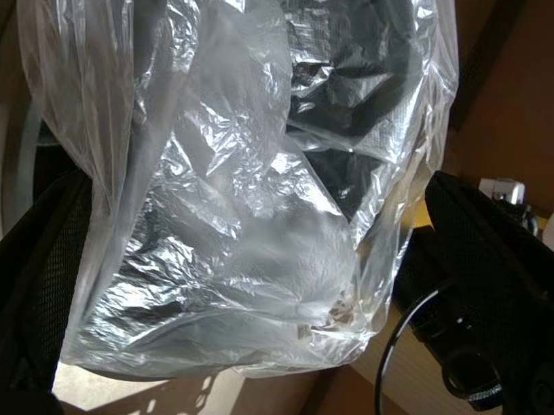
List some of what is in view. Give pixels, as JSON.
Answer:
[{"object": "bag", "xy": [228, 230]}]

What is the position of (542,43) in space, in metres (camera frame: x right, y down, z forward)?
(0.502, -0.316, 0.911)

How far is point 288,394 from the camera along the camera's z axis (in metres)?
1.215

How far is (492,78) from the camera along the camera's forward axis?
3.162ft

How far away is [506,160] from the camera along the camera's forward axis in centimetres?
95.7

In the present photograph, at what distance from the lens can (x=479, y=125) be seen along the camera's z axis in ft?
3.238

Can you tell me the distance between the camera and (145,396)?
724 millimetres

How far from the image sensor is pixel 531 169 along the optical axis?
932 millimetres

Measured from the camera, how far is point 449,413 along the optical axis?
77.9cm

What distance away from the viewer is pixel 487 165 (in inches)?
38.59
